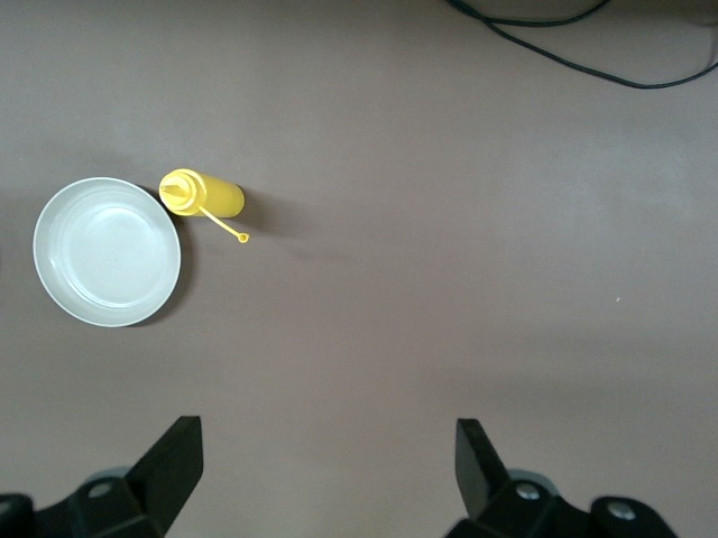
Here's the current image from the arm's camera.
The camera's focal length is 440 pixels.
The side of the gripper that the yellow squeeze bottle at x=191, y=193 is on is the left.
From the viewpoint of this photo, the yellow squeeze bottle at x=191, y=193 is 42.9 centimeters away.
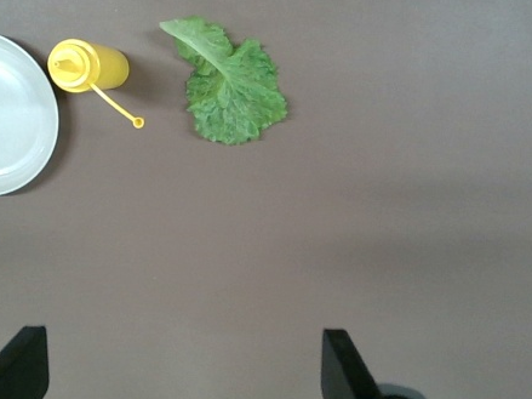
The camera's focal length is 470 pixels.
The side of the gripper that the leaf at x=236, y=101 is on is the right.
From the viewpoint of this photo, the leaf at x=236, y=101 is 54.7 centimeters away.
